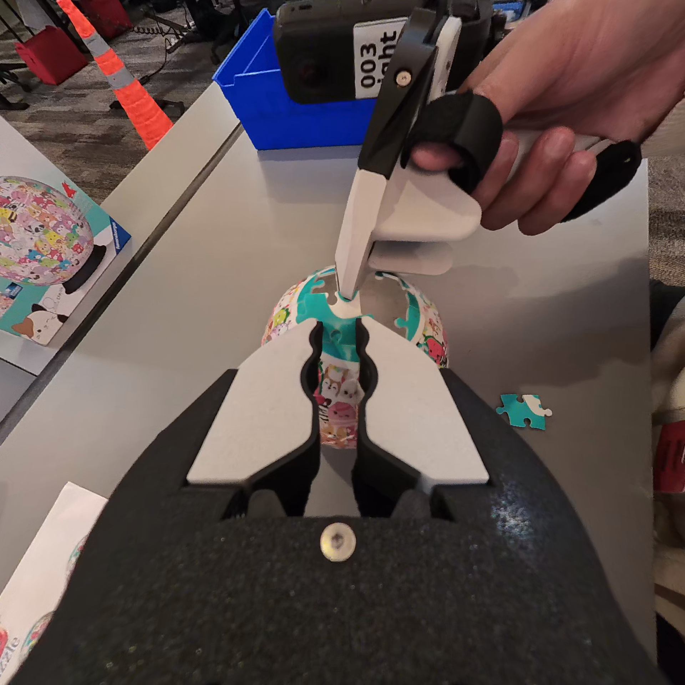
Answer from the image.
Input: How far off is the surface at x=650, y=88 from whoever took this picture in cm? Format: JSON
Output: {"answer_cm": 13.5}
Input: Guess how far the surface at x=357, y=323 is from the lens. Answer in cm. Format: JSON
Output: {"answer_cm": 12.2}
Input: Of the surface at x=654, y=148 and the surface at x=115, y=29, which is a longer way from the camera? Format: JSON
Output: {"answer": "surface at x=115, y=29"}
Input: Say which is more distant from the camera: the surface at x=108, y=18 or the surface at x=211, y=366. Format: JSON
Output: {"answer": "surface at x=108, y=18"}
Input: depth of the surface at x=462, y=235
Answer in cm. Format: JSON
Output: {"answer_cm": 12.7}
Input: how far is the surface at x=357, y=323 from the surface at x=108, y=18 in real life
Answer in cm. Format: JSON
Output: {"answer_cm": 507.9}
Input: how far away is the surface at x=654, y=148 from the surface at x=115, y=29
Answer in cm. Format: JSON
Output: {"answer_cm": 489.2}
Input: The surface at x=650, y=88 and the surface at x=211, y=366: distance in cm? Format: JSON
Output: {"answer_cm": 36.5}
